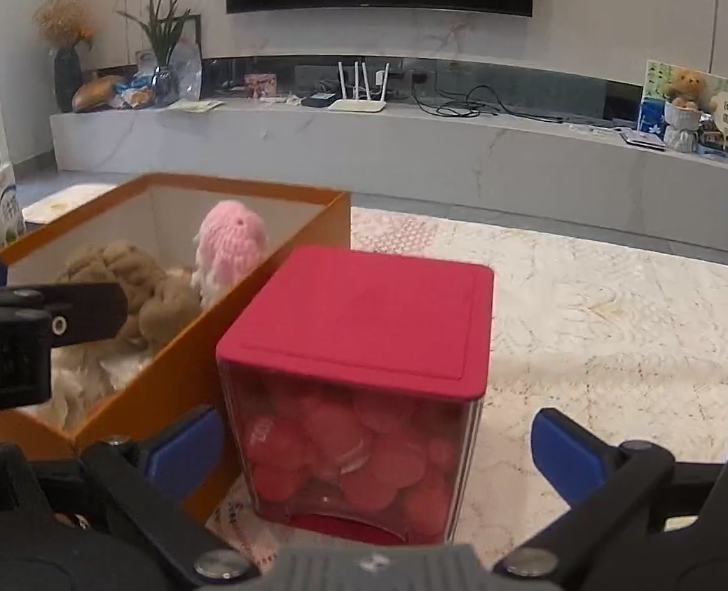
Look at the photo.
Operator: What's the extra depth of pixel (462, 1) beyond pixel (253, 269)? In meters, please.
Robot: 1.277 m
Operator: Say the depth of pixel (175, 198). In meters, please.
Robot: 0.445 m
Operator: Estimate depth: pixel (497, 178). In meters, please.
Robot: 1.675 m
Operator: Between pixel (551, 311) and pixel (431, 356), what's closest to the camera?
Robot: pixel (431, 356)
